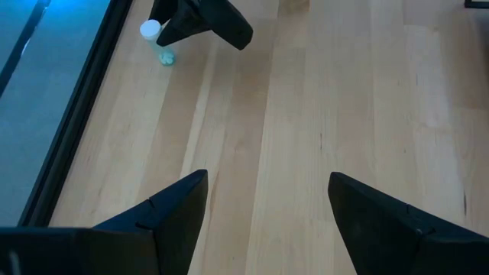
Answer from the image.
> Please tell me how far I should go up or down in the gripper frame to center on the small white-capped bottle. Use centimetres. Format: JSON Positive means down.
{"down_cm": -8.3}
> What lateral offset do the fingertips have to make up to be aligned with the small white-capped bottle (centimetres)? Format: JSON Use signs: + is right.
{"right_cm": -13.0}
> how far forward must the claw go to be level with the small white-capped bottle
Use centimetres. Format: JSON
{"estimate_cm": 24.1}
